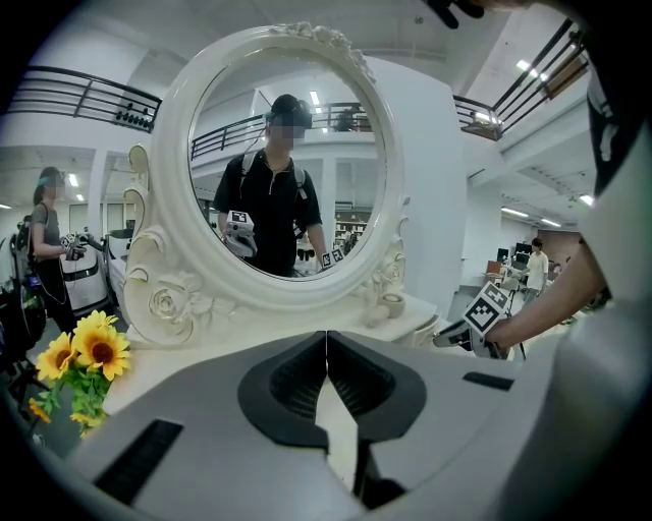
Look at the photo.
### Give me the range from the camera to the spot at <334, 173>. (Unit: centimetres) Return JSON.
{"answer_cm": 251.0}

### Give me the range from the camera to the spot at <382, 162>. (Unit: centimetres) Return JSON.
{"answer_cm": 38.5}

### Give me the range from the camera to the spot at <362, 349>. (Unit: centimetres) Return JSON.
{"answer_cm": 7.8}

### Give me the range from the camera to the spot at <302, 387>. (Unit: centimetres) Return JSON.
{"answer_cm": 7.4}

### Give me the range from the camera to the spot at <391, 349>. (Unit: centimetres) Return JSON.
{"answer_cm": 7.7}

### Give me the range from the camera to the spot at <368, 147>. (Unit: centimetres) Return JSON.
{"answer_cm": 232.9}

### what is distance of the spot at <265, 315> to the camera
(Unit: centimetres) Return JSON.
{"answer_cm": 26.1}

